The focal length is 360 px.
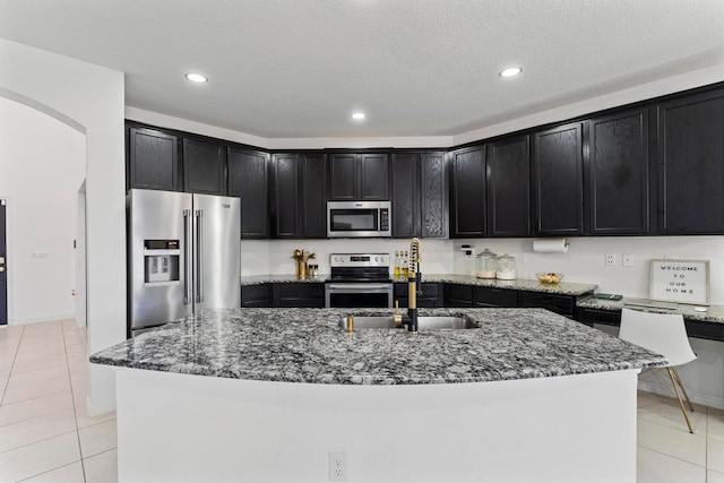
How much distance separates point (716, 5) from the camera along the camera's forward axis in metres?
2.01

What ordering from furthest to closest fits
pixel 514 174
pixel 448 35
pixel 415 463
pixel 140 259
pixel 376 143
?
pixel 376 143 > pixel 514 174 > pixel 140 259 > pixel 448 35 > pixel 415 463

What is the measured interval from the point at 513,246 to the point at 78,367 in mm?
4872

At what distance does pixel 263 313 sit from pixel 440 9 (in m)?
2.01

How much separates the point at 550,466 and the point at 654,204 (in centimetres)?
243

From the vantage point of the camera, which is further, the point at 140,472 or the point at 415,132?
the point at 415,132

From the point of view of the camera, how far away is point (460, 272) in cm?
464

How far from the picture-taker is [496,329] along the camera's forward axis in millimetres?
1759

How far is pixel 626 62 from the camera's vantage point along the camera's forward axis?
8.66 feet

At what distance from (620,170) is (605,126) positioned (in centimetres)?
42

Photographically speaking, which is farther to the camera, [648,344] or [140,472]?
[648,344]

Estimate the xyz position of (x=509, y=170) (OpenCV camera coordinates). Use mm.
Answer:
(1557, -752, 3826)

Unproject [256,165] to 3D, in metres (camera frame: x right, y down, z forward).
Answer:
(-1.25, -0.90, 4.29)

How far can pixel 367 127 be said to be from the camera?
160 inches

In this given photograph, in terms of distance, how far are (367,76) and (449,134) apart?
187 centimetres

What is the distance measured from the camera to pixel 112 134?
2.75m

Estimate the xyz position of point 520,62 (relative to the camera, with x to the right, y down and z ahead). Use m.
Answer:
(1.16, -1.30, 2.64)

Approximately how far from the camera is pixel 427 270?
4703 millimetres

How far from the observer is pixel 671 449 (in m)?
2.25

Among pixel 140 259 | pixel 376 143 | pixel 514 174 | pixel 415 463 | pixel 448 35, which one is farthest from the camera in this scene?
pixel 376 143

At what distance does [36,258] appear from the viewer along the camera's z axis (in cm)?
591

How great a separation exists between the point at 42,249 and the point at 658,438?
814 centimetres

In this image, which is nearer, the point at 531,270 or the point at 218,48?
the point at 218,48
